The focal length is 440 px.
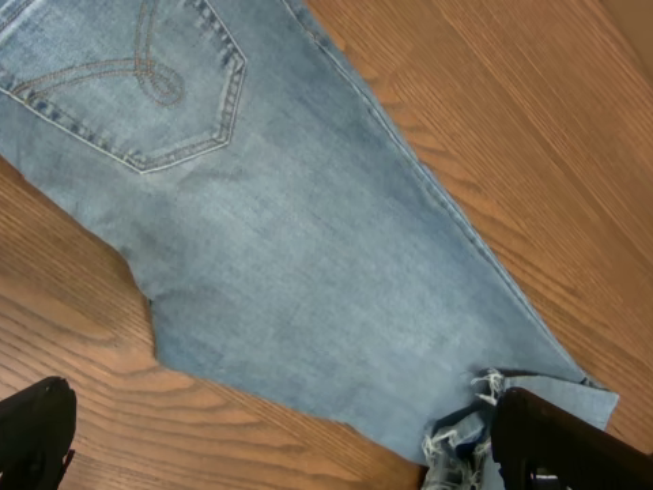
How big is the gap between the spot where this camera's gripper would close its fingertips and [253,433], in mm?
280

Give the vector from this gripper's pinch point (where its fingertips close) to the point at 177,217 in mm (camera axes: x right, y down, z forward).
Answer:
(-96, -54, 210)

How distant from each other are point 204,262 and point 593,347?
456 mm

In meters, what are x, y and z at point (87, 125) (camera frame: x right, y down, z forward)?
(-0.155, -0.078, 0.274)

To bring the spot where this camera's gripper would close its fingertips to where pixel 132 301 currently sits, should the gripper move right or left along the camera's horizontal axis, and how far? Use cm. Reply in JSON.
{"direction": "left", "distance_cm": 12.6}

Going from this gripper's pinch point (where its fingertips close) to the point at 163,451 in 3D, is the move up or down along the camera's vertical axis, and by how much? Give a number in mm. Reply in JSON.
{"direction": "down", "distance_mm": 117}

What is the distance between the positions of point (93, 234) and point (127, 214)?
26 millimetres

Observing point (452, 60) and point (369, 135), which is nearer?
point (369, 135)

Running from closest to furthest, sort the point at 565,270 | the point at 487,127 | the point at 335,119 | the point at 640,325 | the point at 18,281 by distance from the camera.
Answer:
the point at 18,281, the point at 335,119, the point at 487,127, the point at 565,270, the point at 640,325

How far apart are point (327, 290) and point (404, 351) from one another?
0.326 feet

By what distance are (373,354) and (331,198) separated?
142 mm

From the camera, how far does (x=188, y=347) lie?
1.035 feet

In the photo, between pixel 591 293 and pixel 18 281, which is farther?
pixel 591 293

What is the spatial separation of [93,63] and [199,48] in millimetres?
72

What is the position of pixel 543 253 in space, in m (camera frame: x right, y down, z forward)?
(0.223, 0.009, 0.477)

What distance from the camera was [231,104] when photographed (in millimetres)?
318

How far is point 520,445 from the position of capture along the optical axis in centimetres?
8.9

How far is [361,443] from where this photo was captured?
392mm

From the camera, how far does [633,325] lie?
55.6cm

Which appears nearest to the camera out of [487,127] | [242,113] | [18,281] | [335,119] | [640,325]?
[18,281]

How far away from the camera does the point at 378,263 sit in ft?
1.264

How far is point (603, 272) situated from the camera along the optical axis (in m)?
0.523

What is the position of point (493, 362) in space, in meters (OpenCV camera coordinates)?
(0.164, 0.117, 0.453)

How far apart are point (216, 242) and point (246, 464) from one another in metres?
0.178

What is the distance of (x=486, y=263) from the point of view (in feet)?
1.437

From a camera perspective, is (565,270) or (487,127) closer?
(487,127)

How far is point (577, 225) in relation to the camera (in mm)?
497
